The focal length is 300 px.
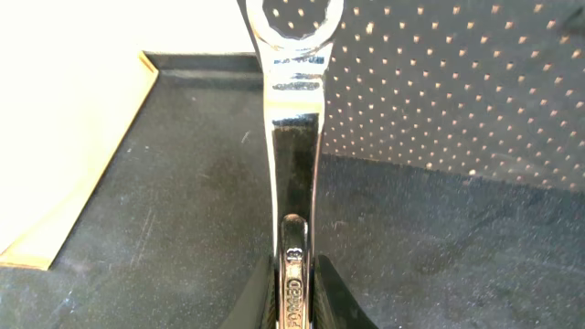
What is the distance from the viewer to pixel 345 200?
0.42 meters

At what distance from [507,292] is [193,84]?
0.62 metres

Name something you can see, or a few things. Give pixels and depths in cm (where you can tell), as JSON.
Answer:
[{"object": "dark perforated pegboard", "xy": [457, 82], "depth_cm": 28.0}, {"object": "polished chrome steel wrench", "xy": [292, 137]}]

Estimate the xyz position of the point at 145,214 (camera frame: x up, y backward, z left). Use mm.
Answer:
(-83, -500, 238)

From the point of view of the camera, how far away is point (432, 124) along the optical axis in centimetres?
33.8

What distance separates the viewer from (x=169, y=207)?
0.49 metres

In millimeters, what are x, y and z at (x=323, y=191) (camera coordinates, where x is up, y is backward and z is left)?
(-39, -439, -55)

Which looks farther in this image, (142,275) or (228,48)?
(228,48)

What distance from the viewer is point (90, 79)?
539mm

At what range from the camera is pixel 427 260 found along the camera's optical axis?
36.1cm

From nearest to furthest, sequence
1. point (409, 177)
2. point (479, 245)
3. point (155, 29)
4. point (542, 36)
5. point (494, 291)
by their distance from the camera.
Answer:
point (542, 36) < point (494, 291) < point (479, 245) < point (409, 177) < point (155, 29)

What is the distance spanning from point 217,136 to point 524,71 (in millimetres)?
437

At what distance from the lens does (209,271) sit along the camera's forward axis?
0.42m

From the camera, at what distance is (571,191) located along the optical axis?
0.35 meters

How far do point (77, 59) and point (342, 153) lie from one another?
1.594 ft

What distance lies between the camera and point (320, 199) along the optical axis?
0.43 m

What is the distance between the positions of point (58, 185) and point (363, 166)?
1.722 feet

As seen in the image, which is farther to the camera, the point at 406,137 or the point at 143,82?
the point at 143,82
